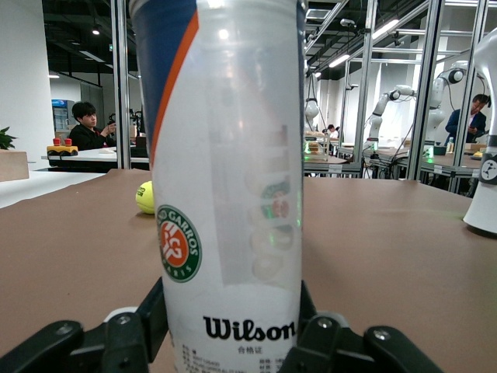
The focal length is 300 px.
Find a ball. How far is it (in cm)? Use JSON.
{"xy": [145, 198], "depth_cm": 56.3}
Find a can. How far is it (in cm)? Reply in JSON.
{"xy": [229, 195], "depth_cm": 10.8}
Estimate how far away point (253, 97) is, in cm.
10.2
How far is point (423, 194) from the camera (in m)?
0.927
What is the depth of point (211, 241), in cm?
11.1
